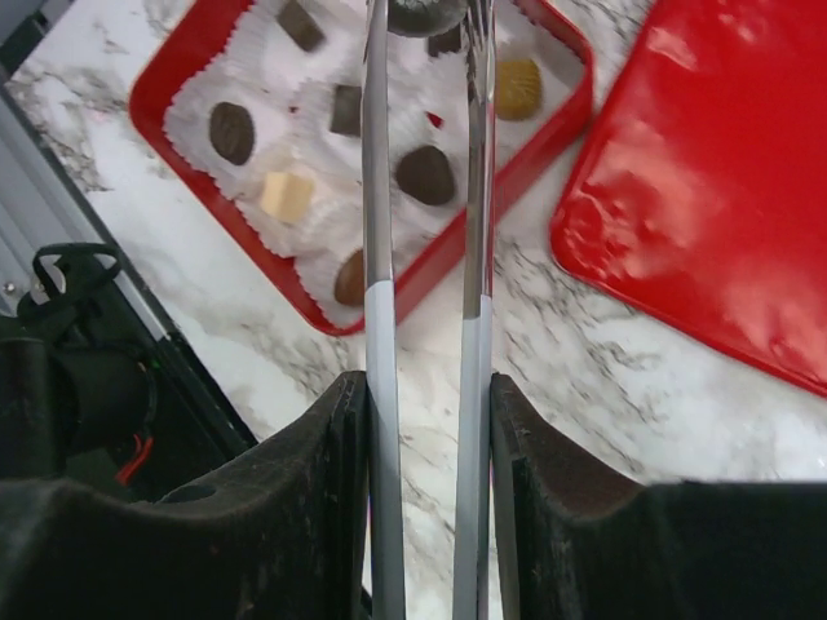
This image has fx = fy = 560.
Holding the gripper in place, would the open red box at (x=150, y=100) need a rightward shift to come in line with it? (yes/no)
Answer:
yes
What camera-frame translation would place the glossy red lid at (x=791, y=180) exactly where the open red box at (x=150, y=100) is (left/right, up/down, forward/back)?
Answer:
33 cm to the left, then 5 cm up, then 4 cm forward
